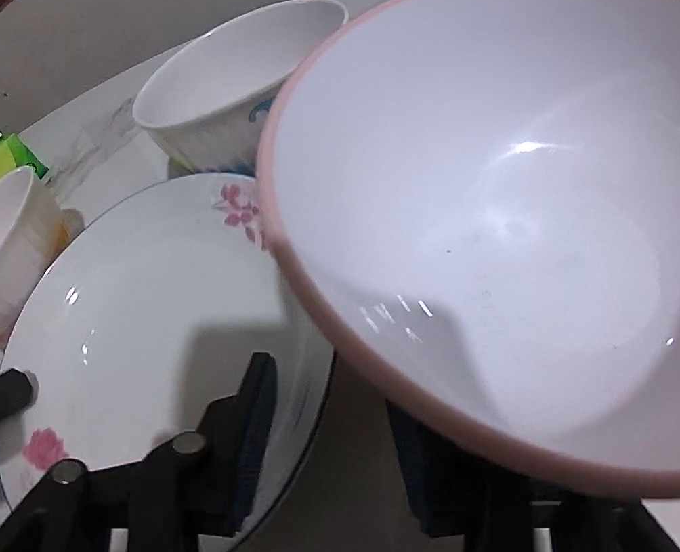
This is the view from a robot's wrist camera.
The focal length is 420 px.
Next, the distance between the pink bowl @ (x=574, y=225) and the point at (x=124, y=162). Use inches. Around 11.6in.
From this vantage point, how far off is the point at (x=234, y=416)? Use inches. Around 3.4in.
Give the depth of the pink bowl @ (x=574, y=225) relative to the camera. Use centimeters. Around 13.9cm.
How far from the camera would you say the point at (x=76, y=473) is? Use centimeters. Around 6.2cm.
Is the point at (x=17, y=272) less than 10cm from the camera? No.
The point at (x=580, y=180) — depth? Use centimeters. Around 14.2cm.
